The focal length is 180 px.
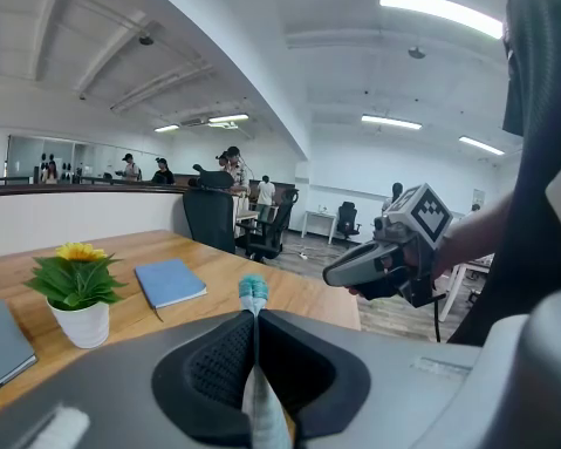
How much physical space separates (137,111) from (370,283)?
7.114m

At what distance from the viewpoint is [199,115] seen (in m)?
4.319

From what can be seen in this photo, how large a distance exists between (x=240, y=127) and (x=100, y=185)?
501.8cm

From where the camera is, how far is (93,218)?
1.618 feet

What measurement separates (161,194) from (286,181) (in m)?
4.193

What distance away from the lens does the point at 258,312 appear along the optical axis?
101mm

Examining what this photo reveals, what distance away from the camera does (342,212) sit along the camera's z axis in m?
4.546

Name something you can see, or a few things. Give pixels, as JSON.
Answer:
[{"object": "pouch", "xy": [255, 405]}]

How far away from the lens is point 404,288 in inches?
8.64

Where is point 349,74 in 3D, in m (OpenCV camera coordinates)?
(1.307, -2.642, 2.522)

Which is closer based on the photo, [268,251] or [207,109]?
[268,251]

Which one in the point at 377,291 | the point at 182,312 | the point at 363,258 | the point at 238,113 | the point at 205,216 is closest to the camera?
the point at 363,258

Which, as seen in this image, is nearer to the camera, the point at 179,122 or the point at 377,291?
the point at 377,291

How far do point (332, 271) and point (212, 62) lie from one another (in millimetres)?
1865

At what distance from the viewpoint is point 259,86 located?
1.605 meters

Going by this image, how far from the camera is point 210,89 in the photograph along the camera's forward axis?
324.6 centimetres

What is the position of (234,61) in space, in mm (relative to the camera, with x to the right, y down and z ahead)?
(-350, -1412, 1160)

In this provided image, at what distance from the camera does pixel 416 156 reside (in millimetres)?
3810
